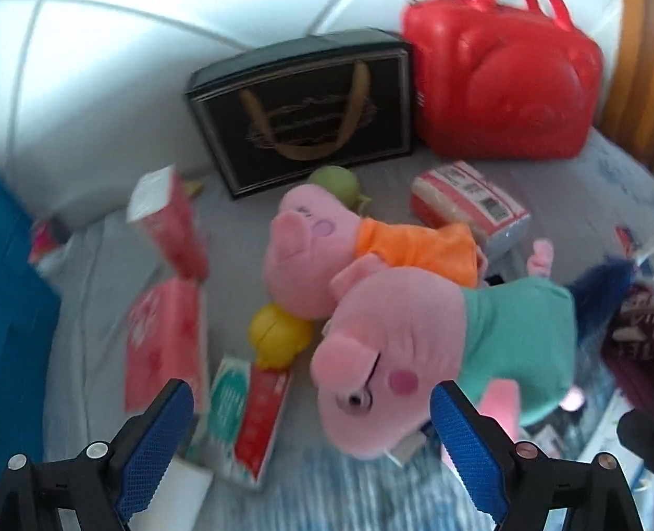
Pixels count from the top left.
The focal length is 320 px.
* **point (262, 412) z-depth:** 24 cm
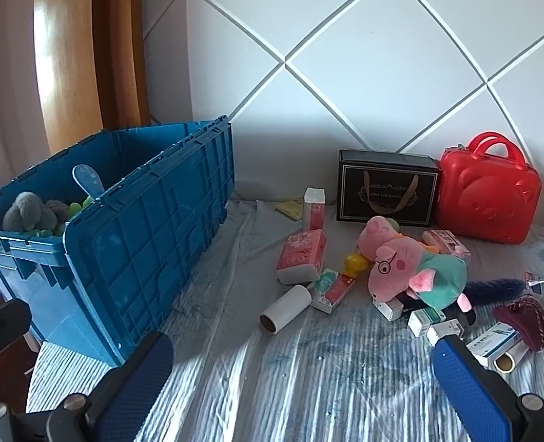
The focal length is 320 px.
* **point (504, 159) z-depth:** 67 cm
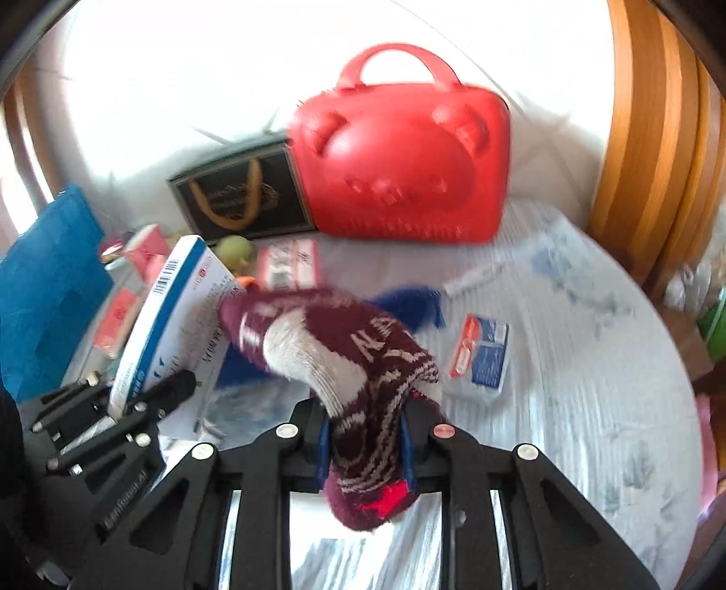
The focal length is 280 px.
* **point (161, 241) z-depth:** 44 cm
